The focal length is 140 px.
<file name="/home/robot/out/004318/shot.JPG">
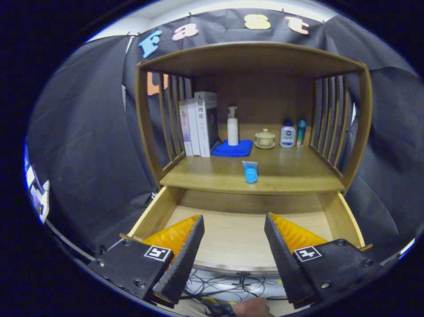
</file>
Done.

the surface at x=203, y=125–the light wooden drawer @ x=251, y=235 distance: 41.0 cm
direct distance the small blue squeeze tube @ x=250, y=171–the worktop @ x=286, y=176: 10.8 cm
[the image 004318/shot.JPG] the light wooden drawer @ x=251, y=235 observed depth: 29.9 cm
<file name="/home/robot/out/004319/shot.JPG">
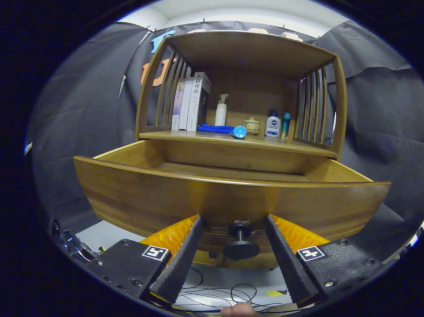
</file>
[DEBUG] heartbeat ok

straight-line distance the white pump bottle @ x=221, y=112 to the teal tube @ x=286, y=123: 29.1 cm
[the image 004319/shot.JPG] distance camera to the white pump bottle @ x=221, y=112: 56.2 cm
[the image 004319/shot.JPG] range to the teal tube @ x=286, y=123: 55.0 cm
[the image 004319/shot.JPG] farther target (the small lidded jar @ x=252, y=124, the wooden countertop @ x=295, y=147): The small lidded jar
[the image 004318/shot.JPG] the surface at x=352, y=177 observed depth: 21.2 cm
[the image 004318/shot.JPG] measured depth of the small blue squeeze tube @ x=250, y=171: 33.5 cm
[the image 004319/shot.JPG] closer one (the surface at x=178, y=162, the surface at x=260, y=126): The surface at x=178, y=162
